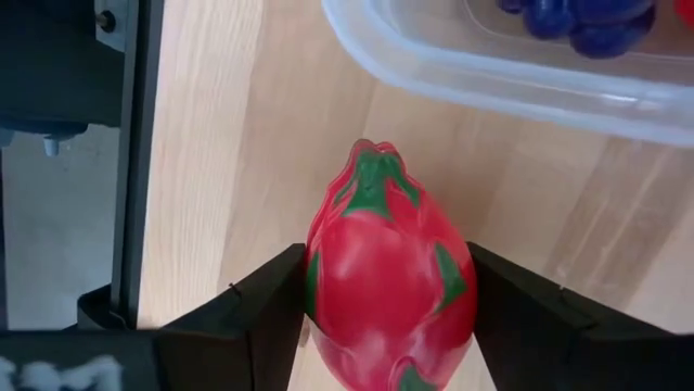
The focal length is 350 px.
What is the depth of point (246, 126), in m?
0.135
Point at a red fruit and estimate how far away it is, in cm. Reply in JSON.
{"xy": [392, 282], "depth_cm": 7.8}
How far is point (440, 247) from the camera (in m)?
0.083
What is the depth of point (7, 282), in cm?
161.6
